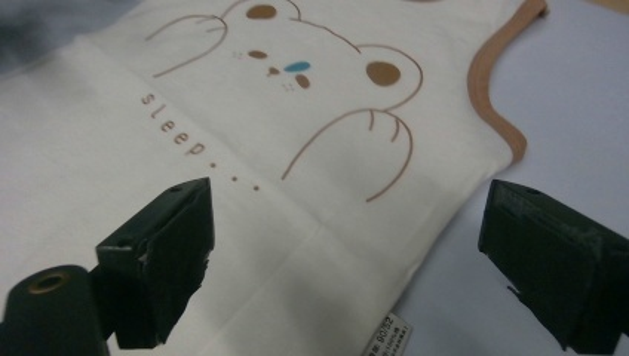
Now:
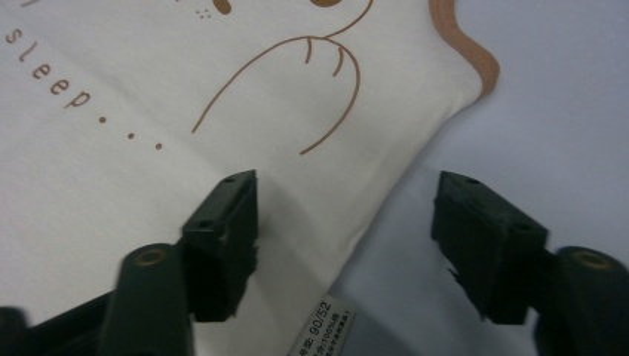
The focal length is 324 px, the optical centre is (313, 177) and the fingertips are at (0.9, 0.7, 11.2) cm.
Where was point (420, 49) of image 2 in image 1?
[461, 124]
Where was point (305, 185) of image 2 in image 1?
[371, 226]
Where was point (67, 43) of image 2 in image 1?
[186, 106]
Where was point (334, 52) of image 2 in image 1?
[392, 123]
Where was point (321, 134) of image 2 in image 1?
[382, 186]
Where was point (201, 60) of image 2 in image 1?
[287, 123]
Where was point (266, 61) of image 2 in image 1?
[338, 127]
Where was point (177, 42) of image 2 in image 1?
[268, 108]
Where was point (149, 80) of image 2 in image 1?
[247, 137]
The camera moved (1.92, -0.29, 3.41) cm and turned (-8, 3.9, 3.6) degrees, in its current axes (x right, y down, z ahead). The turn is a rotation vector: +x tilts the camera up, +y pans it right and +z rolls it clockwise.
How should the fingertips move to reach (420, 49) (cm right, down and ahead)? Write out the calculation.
Same point in image 1: (461, 124)
Lens distortion: small
Corrected for the turn = (461, 124) rotated by (8, -3.9, -3.6) degrees = (435, 70)
Disparity in y = 70 - 49 = 21 px
Pixels from centre = 70 - 177 = -107 px
Depth = (focal length · move down - pixels from centre · move ahead) / disparity = (324 · (-0.29) - (-107) · 3.41) / 21 = (-93.96 - (-364.87)) / 21 = 270.91 / 21 = 12.9 cm
Right of the camera = (x - centre x) · depth / focal length = (420 - 313) · 12.9 / 324 = 4.3 cm
Down from the camera = (y - centre y) · depth / focal length = (49 - 177) · 12.9 / 324 = -5.1 cm
From the fingertips = (right, down, depth) - fingertips = (4.3, -5.1, 12.9) - (0.9, 0.7, 11.2) = (3.4, -5.8, 1.7) cm
Between the fingers? no
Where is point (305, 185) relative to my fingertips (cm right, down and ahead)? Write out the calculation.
Same point in image 1: (371, 226)
Lens distortion: small
Corrected for the turn = (371, 226) rotated by (8, -3.9, -3.6) degrees = (349, 177)
Disparity in x = 349 - 305 = 44 px
Pixels from centre = 349 - 313 = 36 px
Depth = (focal length · move right - pixels from centre · move ahead) / disparity = (324 · 1.92 - 36 · 3.41) / 44 = (622.08 - 122.76) / 44 = 499.32 / 44 = 11.3 cm
Right of the camera = (x - centre x) · depth / focal length = (305 - 313) · 11.3 / 324 = -0.3 cm
Down from the camera = (y - centre y) · depth / focal length = (185 - 177) · 11.3 / 324 = 0.3 cm
From the fingertips = (right, down, depth) - fingertips = (-0.3, 0.3, 11.3) - (0.9, 0.7, 11.2) = (-1.2, -0.4, 0.1) cm
Between the fingers? yes
